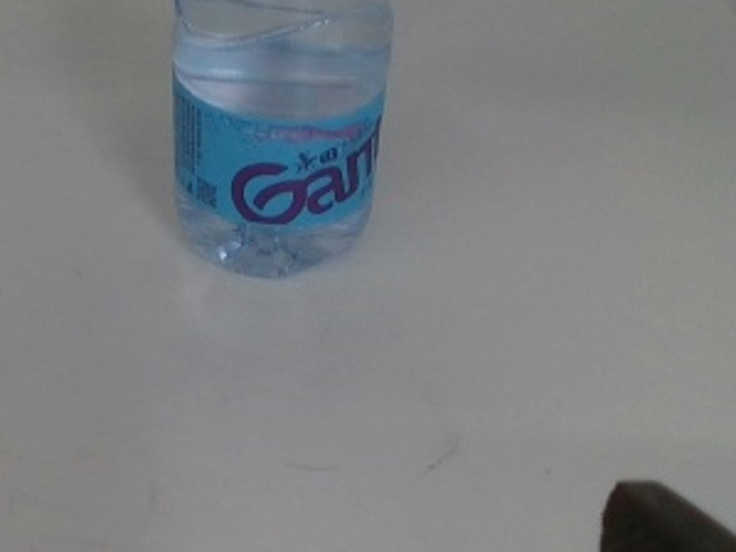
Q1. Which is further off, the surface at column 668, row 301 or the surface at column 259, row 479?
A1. the surface at column 668, row 301

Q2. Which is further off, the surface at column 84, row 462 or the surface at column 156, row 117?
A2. the surface at column 156, row 117

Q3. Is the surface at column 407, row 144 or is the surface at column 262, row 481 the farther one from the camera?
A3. the surface at column 407, row 144

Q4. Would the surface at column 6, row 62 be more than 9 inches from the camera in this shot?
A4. yes

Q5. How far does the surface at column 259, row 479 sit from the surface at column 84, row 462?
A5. roughly 1.8 inches

